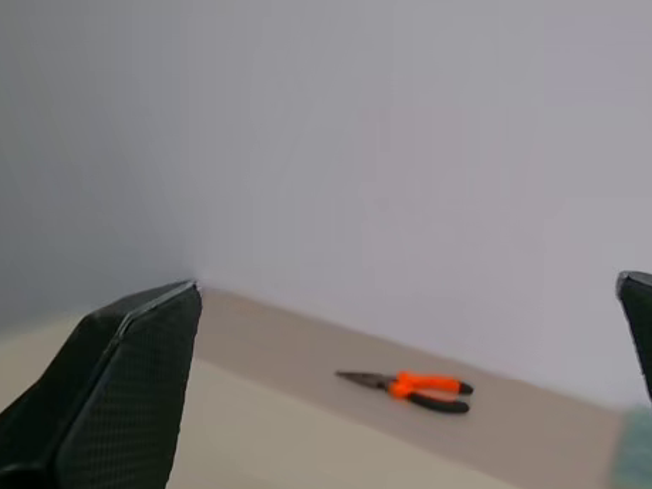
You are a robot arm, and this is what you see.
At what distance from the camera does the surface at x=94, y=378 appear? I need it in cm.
About 6.5 cm.
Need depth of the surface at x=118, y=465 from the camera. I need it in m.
About 0.068 m.
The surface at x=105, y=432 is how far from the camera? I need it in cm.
About 6.6 cm.
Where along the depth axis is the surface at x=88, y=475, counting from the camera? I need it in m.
About 0.062 m.
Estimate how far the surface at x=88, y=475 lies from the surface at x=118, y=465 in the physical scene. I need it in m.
About 0.006 m.
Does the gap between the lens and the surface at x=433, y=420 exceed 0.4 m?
Yes.
